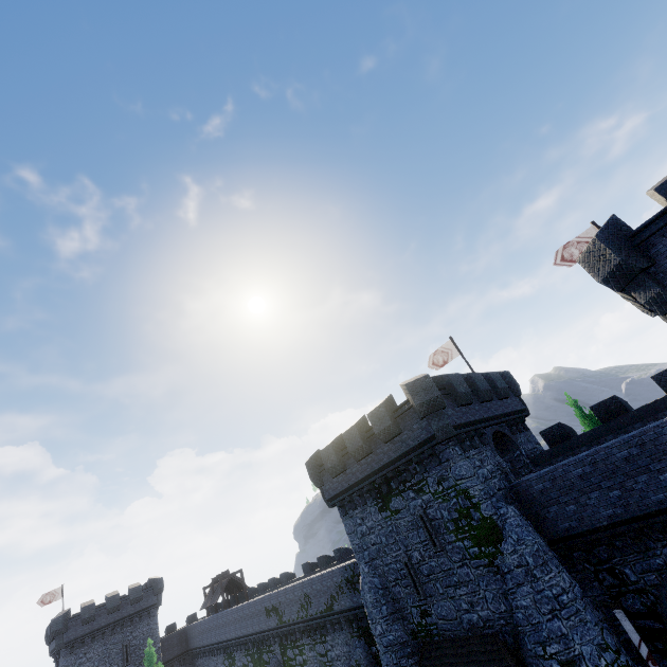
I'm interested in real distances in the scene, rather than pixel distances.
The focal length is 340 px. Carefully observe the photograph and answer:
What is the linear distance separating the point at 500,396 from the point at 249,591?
1634 inches

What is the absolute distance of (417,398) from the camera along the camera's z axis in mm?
16781

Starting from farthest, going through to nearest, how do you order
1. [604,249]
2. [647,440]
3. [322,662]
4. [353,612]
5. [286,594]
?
[286,594]
[322,662]
[353,612]
[647,440]
[604,249]

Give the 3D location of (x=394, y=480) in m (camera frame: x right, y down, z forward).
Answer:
(3.34, 8.09, 18.48)

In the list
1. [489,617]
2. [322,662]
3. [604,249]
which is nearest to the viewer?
[604,249]

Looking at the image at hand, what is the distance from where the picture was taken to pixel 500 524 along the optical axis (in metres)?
14.8

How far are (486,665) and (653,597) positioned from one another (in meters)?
7.05

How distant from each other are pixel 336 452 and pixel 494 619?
10.5m

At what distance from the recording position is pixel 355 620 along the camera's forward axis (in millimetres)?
24030

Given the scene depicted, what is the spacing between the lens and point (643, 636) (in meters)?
13.3

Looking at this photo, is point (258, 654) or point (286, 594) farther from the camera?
point (258, 654)

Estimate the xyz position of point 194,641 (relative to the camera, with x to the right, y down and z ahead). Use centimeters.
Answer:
(-1820, 4044, 4395)

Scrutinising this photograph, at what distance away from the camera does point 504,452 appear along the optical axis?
20.5m

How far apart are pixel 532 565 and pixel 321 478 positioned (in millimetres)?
12448

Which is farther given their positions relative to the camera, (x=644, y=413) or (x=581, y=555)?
(x=644, y=413)

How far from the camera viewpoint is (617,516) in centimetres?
1373

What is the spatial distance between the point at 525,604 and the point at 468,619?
326 cm

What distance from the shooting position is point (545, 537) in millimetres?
15542

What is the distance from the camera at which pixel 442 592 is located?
16.2 metres

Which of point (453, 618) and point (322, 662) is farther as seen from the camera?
point (322, 662)

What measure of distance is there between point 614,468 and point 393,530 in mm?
10805

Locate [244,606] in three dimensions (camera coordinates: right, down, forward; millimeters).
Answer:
(-9287, 28513, 34989)

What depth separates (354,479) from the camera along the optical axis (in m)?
20.2
